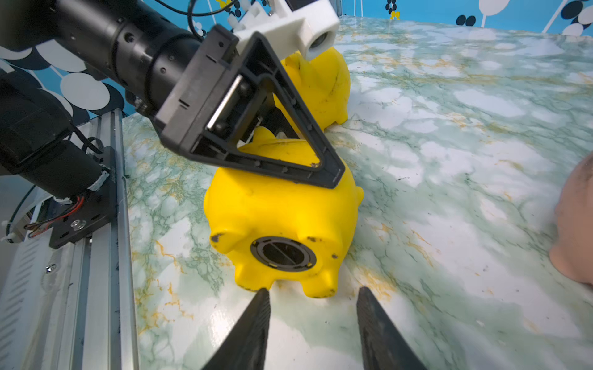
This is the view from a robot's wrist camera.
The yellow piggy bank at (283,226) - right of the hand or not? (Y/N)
N
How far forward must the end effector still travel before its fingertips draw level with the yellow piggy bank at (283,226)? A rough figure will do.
3 centimeters
